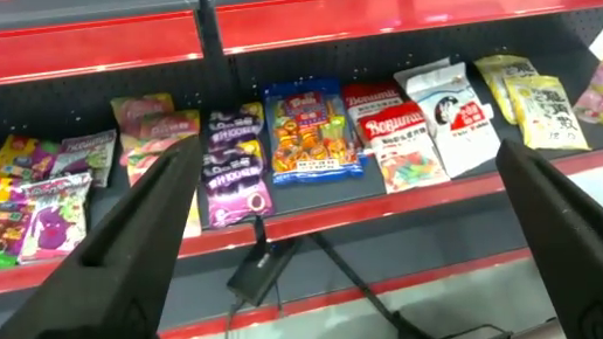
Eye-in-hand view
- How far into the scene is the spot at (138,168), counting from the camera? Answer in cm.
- About 69.6 cm from the camera.
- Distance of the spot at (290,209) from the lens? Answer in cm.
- Its depth is about 67.1 cm.
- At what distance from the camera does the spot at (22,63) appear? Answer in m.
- It's 0.332 m away.
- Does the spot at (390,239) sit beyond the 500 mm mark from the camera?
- Yes
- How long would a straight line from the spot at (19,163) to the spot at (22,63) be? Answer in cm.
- That's roughly 52.8 cm.
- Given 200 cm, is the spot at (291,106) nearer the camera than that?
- Yes
